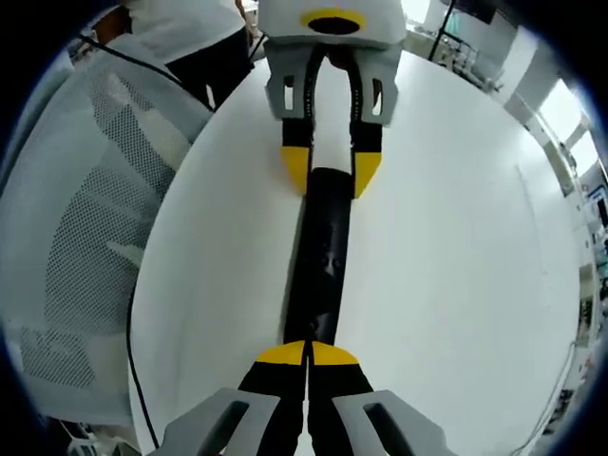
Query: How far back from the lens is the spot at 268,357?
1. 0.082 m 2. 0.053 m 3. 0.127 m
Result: 1
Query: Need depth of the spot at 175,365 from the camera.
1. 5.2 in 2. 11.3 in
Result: 1
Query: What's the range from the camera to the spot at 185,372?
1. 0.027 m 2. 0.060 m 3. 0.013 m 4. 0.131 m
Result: 4
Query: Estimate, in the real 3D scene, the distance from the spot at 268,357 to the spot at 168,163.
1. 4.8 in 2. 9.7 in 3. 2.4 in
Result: 2
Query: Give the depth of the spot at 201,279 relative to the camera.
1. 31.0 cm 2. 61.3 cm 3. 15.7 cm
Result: 3
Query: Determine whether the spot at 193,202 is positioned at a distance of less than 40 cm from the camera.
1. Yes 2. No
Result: 1
